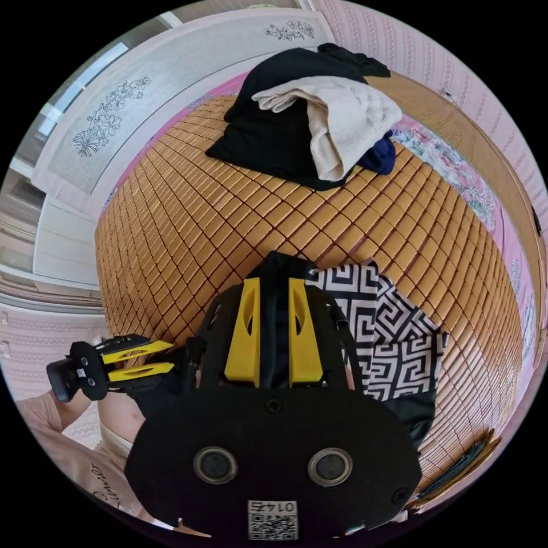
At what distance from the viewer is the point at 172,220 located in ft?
0.883

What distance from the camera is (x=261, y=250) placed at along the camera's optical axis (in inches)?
8.42

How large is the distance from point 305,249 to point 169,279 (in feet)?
0.764

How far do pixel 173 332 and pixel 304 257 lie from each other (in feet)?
0.781

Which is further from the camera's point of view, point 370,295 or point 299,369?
point 370,295

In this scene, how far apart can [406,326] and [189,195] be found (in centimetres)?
41.9

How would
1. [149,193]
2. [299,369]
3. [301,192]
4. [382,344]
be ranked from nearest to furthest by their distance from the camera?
[299,369] → [382,344] → [301,192] → [149,193]

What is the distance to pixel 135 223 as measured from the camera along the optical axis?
31.2 cm

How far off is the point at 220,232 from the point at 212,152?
0.196 metres

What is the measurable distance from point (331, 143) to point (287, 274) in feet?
0.598

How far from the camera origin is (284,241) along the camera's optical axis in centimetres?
20.9

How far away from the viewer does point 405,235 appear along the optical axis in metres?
0.175

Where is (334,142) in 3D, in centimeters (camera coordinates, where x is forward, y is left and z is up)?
(15.1, -7.7, 17.4)

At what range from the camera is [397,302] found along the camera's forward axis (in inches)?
6.31

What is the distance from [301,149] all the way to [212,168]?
190mm

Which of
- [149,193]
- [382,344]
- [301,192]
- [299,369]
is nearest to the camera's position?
[299,369]

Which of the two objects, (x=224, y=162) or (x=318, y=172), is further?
(x=224, y=162)

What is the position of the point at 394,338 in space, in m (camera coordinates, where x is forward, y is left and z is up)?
(0.153, -0.144, -0.072)

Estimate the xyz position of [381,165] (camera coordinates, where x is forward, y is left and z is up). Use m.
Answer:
(0.176, -0.165, 0.174)

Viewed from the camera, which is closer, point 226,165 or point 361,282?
point 361,282

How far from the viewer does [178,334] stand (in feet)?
0.739

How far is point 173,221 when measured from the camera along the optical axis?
0.878 feet

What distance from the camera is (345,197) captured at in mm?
200
